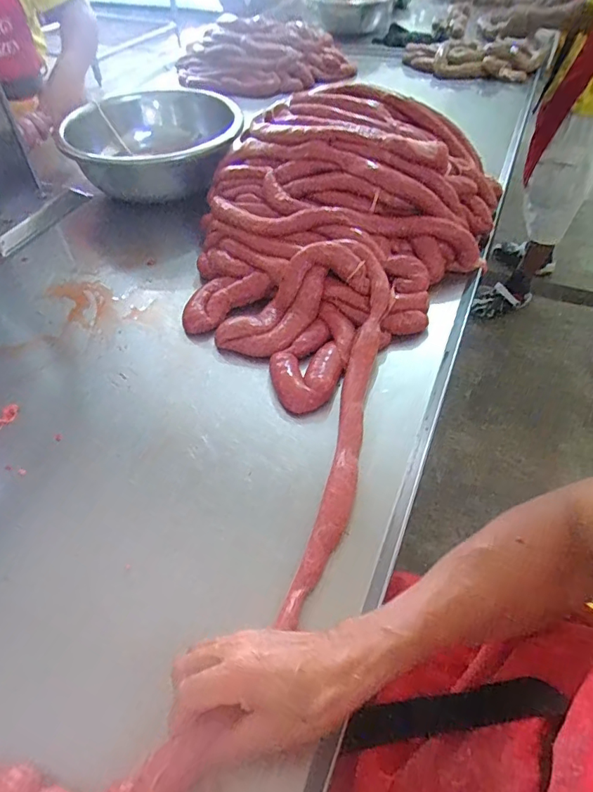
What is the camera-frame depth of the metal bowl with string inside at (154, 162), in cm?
94.5
